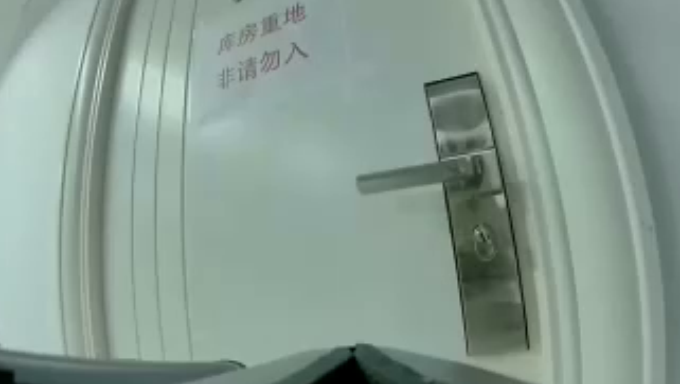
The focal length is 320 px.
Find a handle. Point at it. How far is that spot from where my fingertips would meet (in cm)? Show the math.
Where the fingertips would meet: at (337, 347), depth ~ 10.7 cm
Handle: at (462, 170), depth ~ 30.8 cm
Forward = object depth - fingertip depth = 30.8 - 10.7 = 20.1 cm
Right of the fingertips ~ 11.2 cm
Down from the fingertips ~ -7.9 cm
Total distance = sqrt(forward**2 + right**2 + down**2) = sqrt(20.1**2 + 11.2**2 + (-7.9)**2) = 24.3 cm
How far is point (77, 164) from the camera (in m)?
0.621
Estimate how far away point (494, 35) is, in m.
0.345
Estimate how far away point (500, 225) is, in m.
0.332
